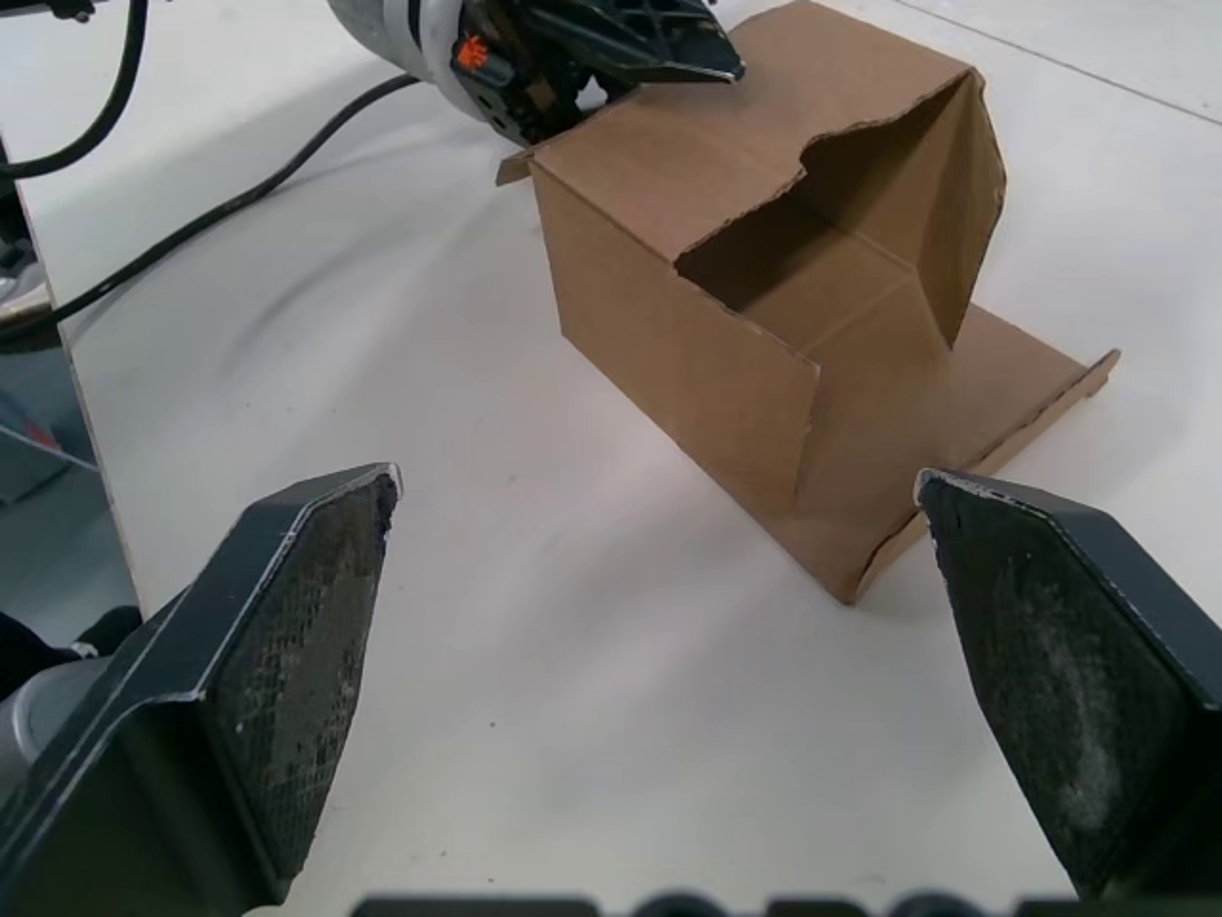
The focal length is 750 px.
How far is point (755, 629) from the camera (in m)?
0.187
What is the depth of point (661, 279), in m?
0.175
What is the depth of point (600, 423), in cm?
23.2
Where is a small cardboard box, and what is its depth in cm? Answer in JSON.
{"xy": [825, 237], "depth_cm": 25.0}
